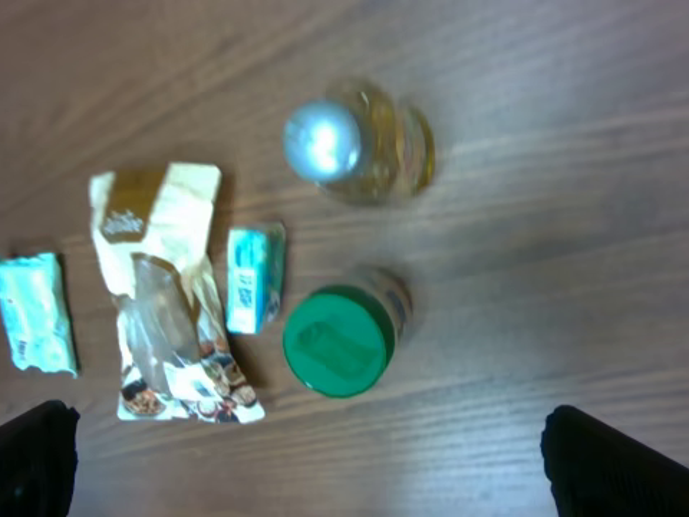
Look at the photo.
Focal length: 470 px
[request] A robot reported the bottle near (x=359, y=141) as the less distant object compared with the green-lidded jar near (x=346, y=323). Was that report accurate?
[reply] yes
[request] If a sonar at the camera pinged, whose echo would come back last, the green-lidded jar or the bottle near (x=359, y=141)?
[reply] the green-lidded jar
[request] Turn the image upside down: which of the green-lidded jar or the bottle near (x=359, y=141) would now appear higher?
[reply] the green-lidded jar
